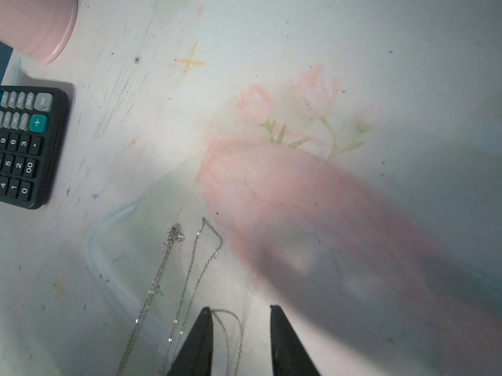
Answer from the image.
Relative to where the gripper currently aims, the black calculator located at 3,143 lies two hundred forty-seven millimetres to the left and thirty-three millimetres up.
The axial distance from the jaws to the black calculator located at 3,143 is one hundred fifty-seven millimetres.
